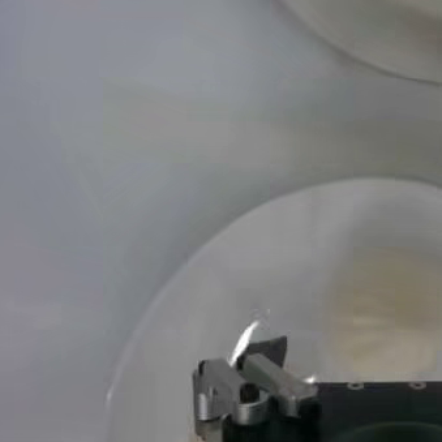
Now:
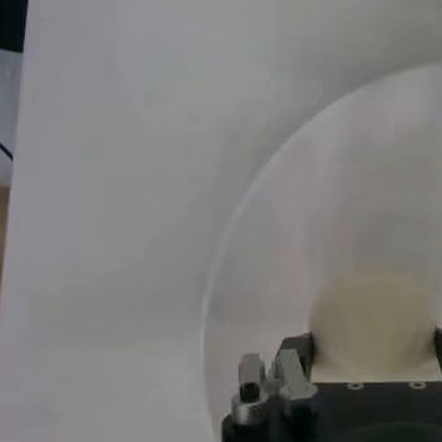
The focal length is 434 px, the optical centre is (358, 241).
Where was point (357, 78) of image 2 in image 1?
[263, 195]
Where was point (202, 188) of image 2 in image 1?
[104, 312]
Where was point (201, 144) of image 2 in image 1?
[103, 267]
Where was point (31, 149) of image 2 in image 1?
out of view
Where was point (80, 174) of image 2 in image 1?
out of view
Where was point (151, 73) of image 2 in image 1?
[51, 200]
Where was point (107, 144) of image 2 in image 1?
[1, 273]
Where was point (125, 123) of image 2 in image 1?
[22, 250]
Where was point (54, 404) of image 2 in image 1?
out of view
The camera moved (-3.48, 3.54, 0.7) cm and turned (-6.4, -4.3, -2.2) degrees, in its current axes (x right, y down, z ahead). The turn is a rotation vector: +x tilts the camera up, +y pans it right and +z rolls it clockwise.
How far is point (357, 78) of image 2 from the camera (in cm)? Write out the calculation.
Match in image 1: (263, 195)
Lens distortion: small
Without the rotation = (263, 195) rotated by (6.4, 4.3, 2.2) degrees = (298, 143)
Shift in y = 143 − 78 = 65 px
Pixels from centre = 143 − 241 = -98 px
Depth = (focal length × move down − pixels from centre × move ahead) ÷ shift = (434 × 3.54 − (-98) × 0.7) ÷ 65 = (1536.36 − (-68.6)) ÷ 65 = 1604.96 ÷ 65 = 24.7 cm
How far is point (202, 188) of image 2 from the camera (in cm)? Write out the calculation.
Match in image 1: (104, 312)
Lens distortion: small
Without the rotation = (104, 312) rotated by (6.4, 4.3, 2.2) degrees = (147, 252)
Shift in y = 252 − 188 = 64 px
Pixels from centre = 252 − 241 = 11 px
Depth = (focal length × move down − pixels from centre × move ahead) ÷ shift = (434 × 3.54 − 11 × 0.7) ÷ 64 = (1536.36 − 7.7) ÷ 64 = 1528.66 ÷ 64 = 23.9 cm
